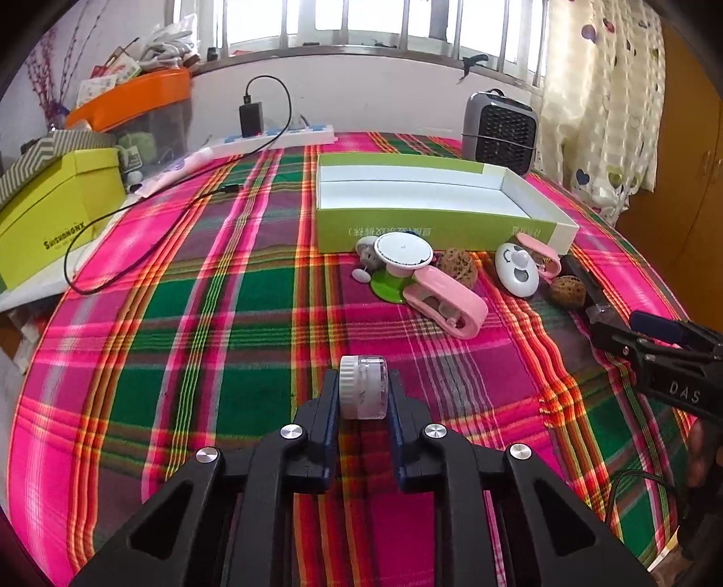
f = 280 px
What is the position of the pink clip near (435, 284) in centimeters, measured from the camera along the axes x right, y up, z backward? (3.9, 1.2, -14.4)
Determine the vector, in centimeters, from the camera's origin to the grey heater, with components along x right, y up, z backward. (19.4, 24.9, -29.3)
